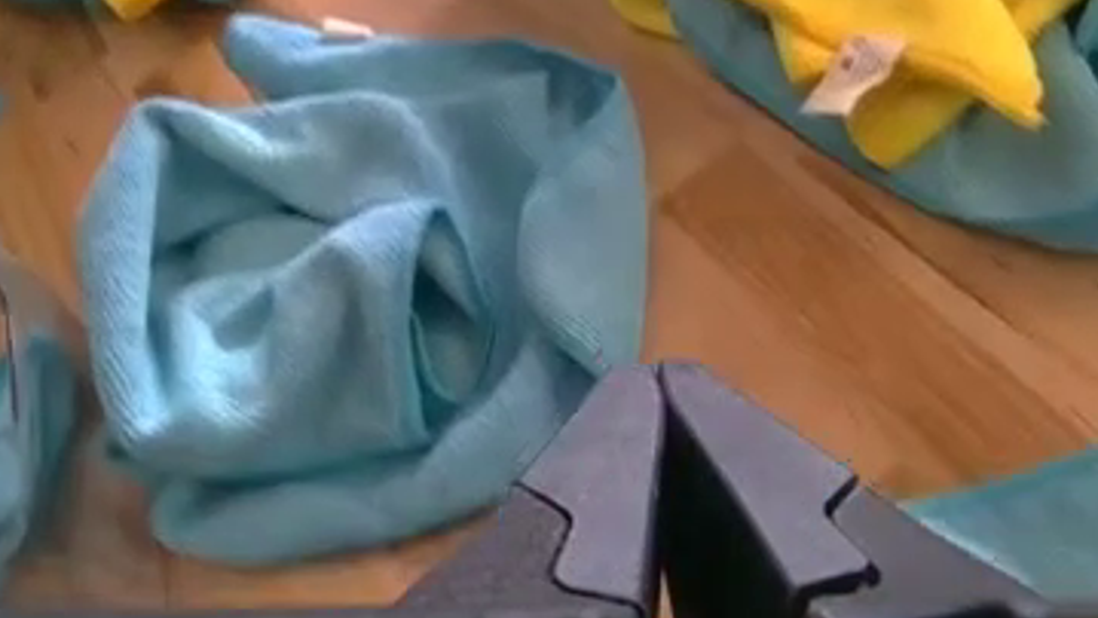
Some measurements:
Is the width of the teal-blue microfiber towel located at (365, 243) above 80 mm? Return a boolean. Answer: True
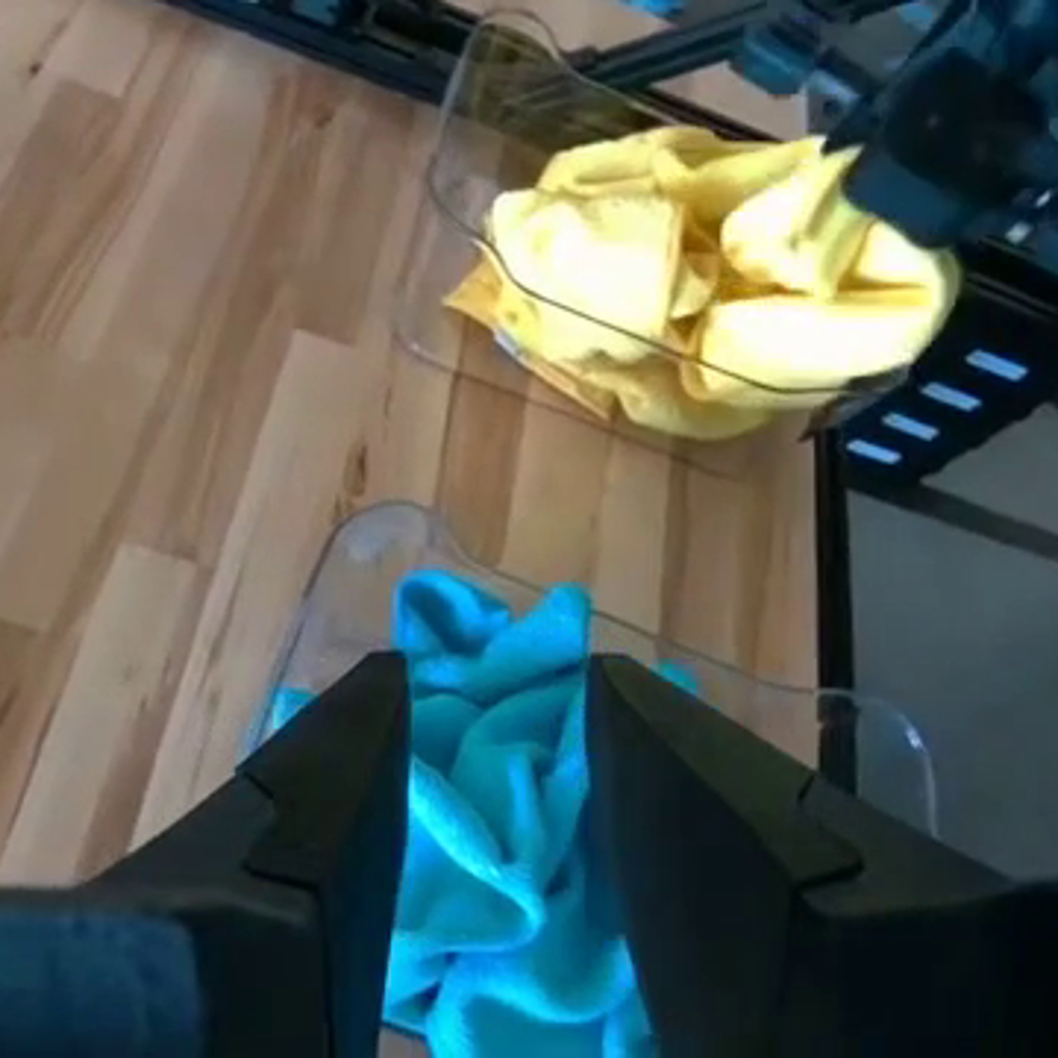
Is the width of the yellow towel located at (697, 292) above 100 mm? Return a boolean. Answer: True
